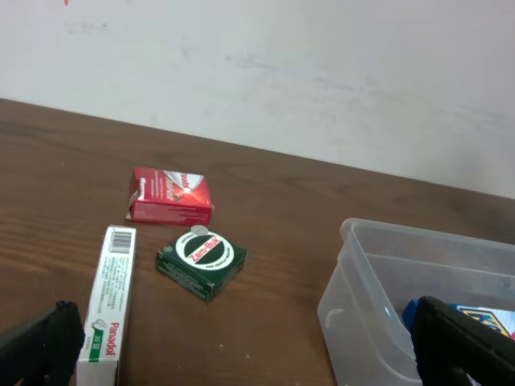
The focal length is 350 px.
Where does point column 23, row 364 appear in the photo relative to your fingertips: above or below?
Below.
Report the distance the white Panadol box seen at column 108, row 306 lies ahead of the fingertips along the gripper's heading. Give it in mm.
100 millimetres.
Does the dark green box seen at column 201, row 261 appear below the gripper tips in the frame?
No.
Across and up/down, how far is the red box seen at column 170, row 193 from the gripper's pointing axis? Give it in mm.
Left: 76 millimetres; down: 97 millimetres.
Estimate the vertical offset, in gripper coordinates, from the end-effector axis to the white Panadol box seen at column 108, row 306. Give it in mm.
Down: 92 millimetres.
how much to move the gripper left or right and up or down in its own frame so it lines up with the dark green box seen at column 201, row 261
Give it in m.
Left: 0.034 metres; down: 0.123 metres.
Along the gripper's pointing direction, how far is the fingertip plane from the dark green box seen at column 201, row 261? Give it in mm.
189 millimetres.
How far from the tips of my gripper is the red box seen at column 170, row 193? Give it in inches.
11.9 inches.
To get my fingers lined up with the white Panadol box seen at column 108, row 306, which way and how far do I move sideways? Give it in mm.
Left: 84 millimetres.
